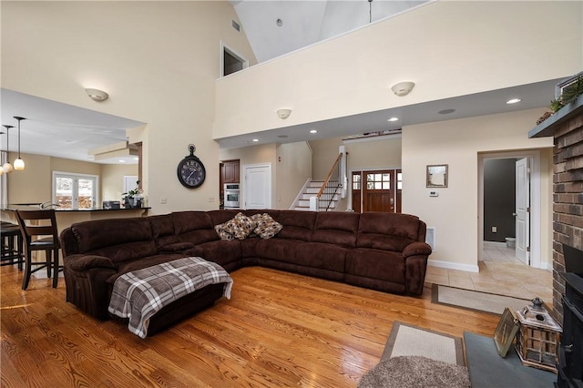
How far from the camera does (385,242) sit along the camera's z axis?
11.8ft

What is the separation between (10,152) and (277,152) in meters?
7.88

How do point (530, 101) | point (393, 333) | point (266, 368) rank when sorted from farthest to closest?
point (530, 101)
point (393, 333)
point (266, 368)

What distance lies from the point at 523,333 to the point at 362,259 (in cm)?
189

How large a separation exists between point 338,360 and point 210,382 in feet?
3.03

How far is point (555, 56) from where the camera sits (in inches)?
102

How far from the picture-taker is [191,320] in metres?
2.45

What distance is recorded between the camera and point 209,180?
17.3 ft

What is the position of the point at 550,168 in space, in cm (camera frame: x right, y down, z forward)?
(420, -42, 396)

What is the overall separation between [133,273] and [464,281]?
421 centimetres

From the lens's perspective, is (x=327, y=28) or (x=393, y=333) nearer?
(x=393, y=333)

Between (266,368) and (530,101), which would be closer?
(266,368)

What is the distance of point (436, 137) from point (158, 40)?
5.20 metres

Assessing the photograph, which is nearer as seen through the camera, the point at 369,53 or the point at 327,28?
the point at 369,53

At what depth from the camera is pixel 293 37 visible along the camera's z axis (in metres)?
6.34

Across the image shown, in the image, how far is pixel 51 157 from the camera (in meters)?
8.13

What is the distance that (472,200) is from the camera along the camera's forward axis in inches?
157

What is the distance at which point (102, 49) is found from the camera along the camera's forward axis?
12.0ft

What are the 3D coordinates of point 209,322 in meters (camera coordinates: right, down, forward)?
(-0.81, 1.26, 2.39)

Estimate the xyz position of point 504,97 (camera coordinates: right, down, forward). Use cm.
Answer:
(269, -123, 309)

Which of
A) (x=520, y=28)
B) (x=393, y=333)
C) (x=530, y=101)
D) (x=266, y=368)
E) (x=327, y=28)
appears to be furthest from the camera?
(x=327, y=28)

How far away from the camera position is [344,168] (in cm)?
759

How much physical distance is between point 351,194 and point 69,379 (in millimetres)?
7436
